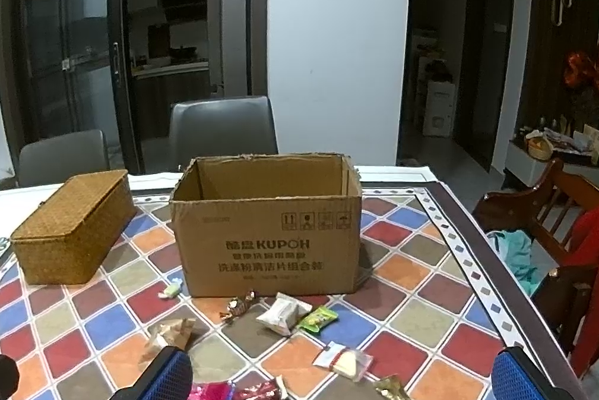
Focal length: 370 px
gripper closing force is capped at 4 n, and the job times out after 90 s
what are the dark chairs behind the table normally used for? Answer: sitting on
narrower than 100 mm, the open cardboard box at (272, 223)? Answer yes or no. Answer: No.
quick check: the pink packet at (206, 399) or the open cardboard box at (272, 223) closer to cam? Answer: Closer: the pink packet
Camera-to-closed woven basket at (70, 226) range? I need it in mm. Answer: Estimated at 456 mm.
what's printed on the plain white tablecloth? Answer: the tablecloth isn't plain white, it has a pattern of multicolored diamond tiles.
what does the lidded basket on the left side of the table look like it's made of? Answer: woven straw or wicker
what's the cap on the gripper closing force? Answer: 4 n
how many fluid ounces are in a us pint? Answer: there are 16 us fluid ounces in a us pint.
